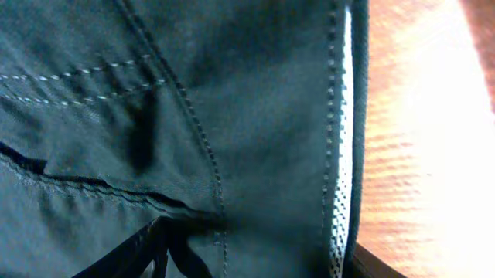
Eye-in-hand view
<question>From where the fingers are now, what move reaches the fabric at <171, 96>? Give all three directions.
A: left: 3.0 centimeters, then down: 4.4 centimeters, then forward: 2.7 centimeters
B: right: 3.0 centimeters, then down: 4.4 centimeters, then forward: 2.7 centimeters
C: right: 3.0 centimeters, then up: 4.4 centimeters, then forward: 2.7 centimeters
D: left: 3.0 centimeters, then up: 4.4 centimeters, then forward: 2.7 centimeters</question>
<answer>D</answer>
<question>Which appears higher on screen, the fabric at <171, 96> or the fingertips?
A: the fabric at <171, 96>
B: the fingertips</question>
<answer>A</answer>
